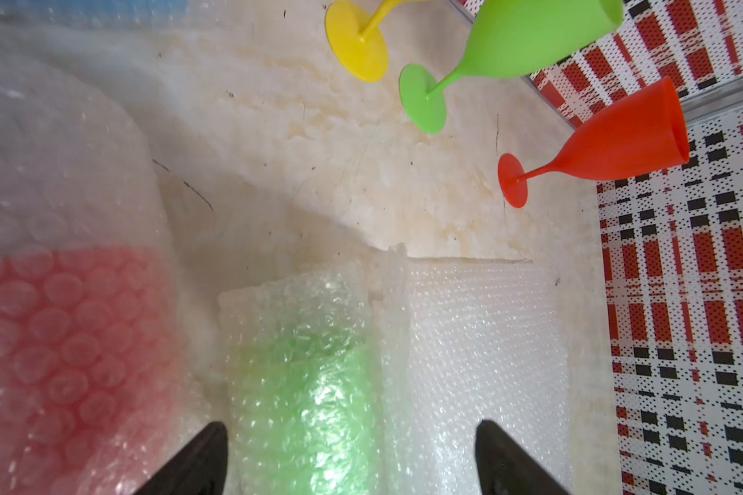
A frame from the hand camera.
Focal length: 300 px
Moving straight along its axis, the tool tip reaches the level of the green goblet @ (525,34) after 21.8 centimeters.
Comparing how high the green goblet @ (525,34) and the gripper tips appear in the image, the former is higher.
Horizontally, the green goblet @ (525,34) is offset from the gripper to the right.
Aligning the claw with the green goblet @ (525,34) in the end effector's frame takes 13.5 centimeters to the right and 13.2 centimeters up.
